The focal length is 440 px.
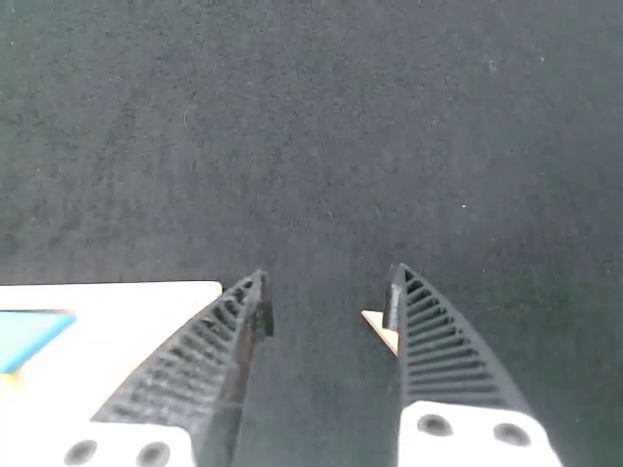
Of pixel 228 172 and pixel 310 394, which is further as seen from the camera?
pixel 228 172

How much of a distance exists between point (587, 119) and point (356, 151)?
11.8 centimetres

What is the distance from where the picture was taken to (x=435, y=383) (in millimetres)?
87

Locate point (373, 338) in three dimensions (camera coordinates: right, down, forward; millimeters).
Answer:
(29, 48, 192)

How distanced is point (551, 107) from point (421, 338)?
0.604 ft

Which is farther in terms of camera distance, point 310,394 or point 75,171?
point 75,171

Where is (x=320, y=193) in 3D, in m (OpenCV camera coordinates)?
(0.007, -0.017, 0.215)

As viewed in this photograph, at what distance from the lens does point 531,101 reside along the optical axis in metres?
0.23

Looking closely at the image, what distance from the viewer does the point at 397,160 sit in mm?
220

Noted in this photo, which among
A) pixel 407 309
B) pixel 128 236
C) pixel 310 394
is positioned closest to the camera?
pixel 407 309

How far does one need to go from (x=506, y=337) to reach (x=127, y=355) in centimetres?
16.2

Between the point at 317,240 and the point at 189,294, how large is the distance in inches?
2.46

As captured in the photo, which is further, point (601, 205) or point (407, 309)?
point (601, 205)

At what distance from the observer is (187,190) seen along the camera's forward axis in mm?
217

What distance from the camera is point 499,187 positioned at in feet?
0.70

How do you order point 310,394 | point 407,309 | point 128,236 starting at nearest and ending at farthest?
point 407,309 < point 310,394 < point 128,236

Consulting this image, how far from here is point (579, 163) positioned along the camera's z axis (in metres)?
0.22

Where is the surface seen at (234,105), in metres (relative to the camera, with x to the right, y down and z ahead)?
(-0.038, -0.064, 0.232)

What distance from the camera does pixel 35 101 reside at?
23.6 centimetres

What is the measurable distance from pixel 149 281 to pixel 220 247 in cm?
3.5

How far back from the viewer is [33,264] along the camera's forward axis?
206 millimetres

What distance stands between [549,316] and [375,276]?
77 millimetres

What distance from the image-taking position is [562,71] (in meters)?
0.23
